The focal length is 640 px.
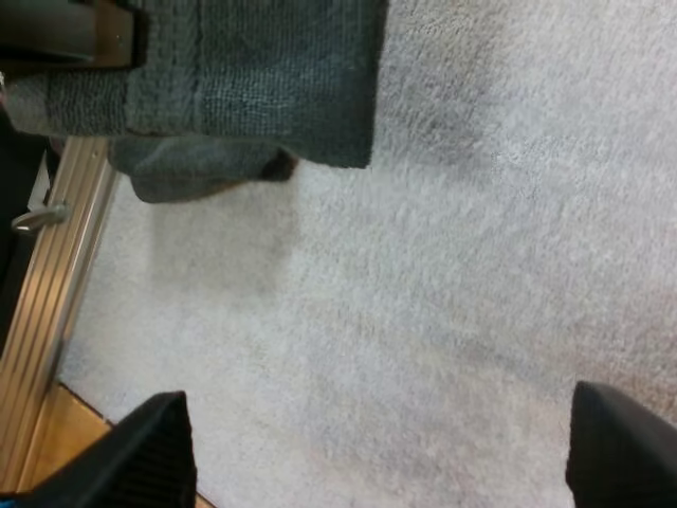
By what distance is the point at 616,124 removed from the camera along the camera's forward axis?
310mm

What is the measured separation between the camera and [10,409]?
57.5 centimetres

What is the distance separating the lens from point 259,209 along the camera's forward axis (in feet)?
1.436

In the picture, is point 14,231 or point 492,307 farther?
point 14,231

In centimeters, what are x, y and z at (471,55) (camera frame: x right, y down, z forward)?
(7.0, -11.6, 36.2)

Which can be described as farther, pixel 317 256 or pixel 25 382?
pixel 25 382

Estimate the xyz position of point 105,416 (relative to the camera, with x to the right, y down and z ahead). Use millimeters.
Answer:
(-188, 120, 508)

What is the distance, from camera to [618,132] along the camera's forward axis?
0.308m

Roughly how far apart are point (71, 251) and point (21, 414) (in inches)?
5.85

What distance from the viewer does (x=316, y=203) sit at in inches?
16.12

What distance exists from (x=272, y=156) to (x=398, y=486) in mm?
209

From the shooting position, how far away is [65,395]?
54.3 cm

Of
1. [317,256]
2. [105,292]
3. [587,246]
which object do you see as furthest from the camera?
[105,292]

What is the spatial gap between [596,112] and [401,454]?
7.94 inches

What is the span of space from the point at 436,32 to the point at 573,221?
143 millimetres

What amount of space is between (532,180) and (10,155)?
493 millimetres

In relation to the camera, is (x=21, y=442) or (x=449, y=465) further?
(x=21, y=442)

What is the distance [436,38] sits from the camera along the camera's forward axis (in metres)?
0.377

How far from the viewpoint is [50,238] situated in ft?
1.888

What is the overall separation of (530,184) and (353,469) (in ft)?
0.603

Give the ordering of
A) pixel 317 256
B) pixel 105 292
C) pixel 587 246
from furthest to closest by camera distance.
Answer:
pixel 105 292
pixel 317 256
pixel 587 246

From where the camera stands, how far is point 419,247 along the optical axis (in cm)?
36.1

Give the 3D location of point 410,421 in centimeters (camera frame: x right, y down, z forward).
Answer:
(3.5, 8.5, 34.8)
